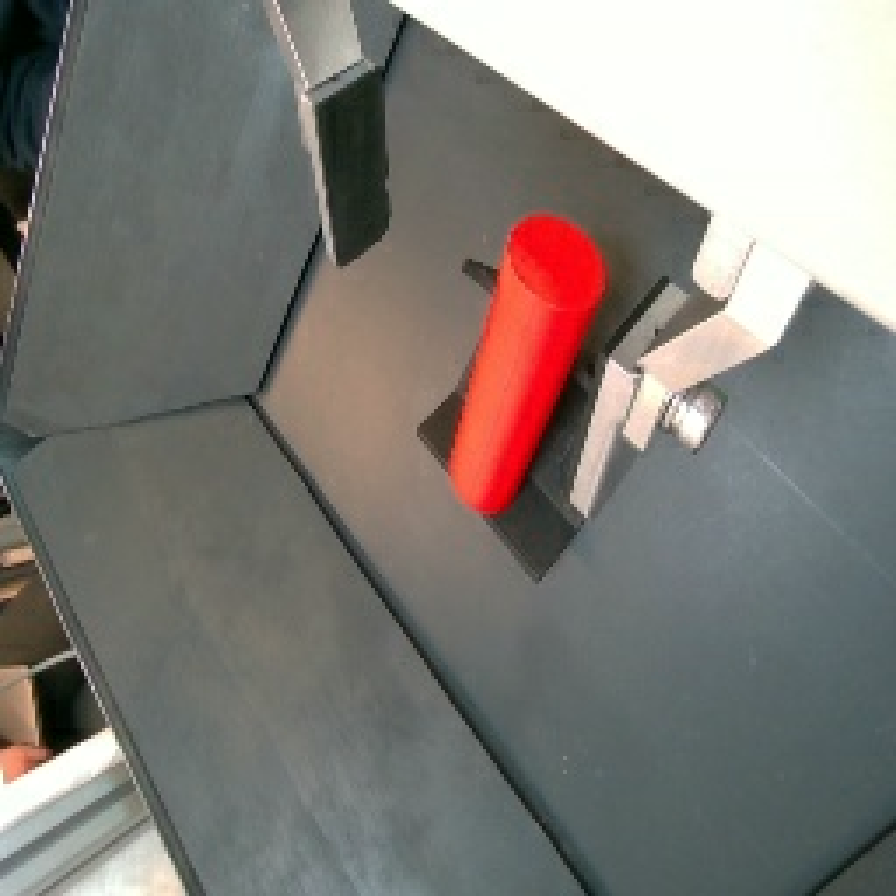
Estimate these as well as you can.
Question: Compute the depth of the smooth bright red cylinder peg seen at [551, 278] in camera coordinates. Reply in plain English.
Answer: From the viewpoint of this photo, the smooth bright red cylinder peg seen at [551, 278] is 25.6 centimeters away.

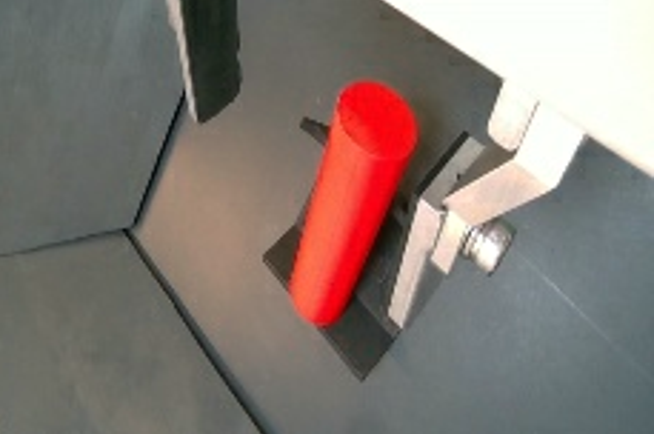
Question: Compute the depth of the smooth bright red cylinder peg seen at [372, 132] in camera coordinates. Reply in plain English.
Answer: From the viewpoint of this photo, the smooth bright red cylinder peg seen at [372, 132] is 25.6 centimeters away.

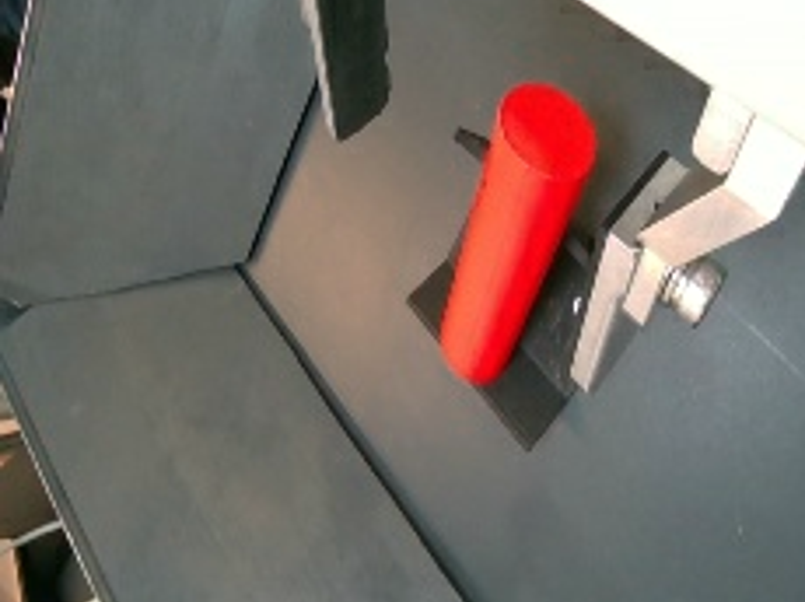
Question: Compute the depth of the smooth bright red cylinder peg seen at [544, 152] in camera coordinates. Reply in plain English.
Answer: From the viewpoint of this photo, the smooth bright red cylinder peg seen at [544, 152] is 25.5 centimeters away.

